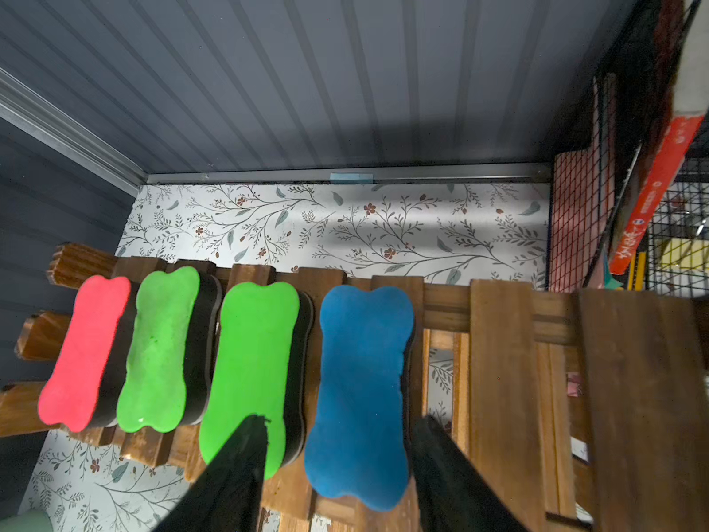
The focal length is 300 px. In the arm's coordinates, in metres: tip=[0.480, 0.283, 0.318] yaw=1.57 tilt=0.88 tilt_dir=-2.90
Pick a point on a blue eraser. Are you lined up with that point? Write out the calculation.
Blue eraser: pixel (356, 460)
Where the gripper would land, going straight down: (353, 426)
Error right in the picture ≈ 0.001 m
Error up in the picture ≈ -0.010 m
Picture right, in the arm's axes = (cos(yaw), sin(yaw)) = (cos(1.57), sin(1.57)) = (0.001, 1.000)
Picture up, in the arm's axes = (-sin(yaw), cos(yaw)) = (-1.000, 0.001)
Move = error right · picture right + error up · picture up = 0.001 · (0.001, 1.000) + (-0.010) · (-1.000, 0.001) = (0.010, 0.001) m
Target = tip + move = (0.480, 0.283) + (0.010, 0.001) = (0.490, 0.284) m
Distance to move = √(0.010² + 0.001²) = 0.010 m
Lined up (within 0.02 m)? 0.010 < 0.02, so yes
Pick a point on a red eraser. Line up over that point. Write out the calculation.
Red eraser: pixel (69, 392)
Where the gripper would land, going straight down: (353, 426)
Error right in the picture ≈ -0.143 m
Error up in the picture ≈ 0.009 m
Picture right, in the arm's axes = (cos(yaw), sin(yaw)) = (cos(1.57), sin(1.57)) = (0.001, 1.000)
Picture up, in the arm's axes = (-sin(yaw), cos(yaw)) = (-1.000, 0.001)
Move = error right · picture right + error up · picture up = -0.143 · (0.001, 1.000) + 0.009 · (-1.000, 0.001) = (-0.009, -0.143) m
Target = tip + move = (0.480, 0.283) + (-0.009, -0.143) = (0.471, 0.140) m
Distance to move = √((-0.009)² + (-0.143)²) = 0.143 m
Already lined up (within 0.02 m)? 0.143 ≥ 0.02, so no
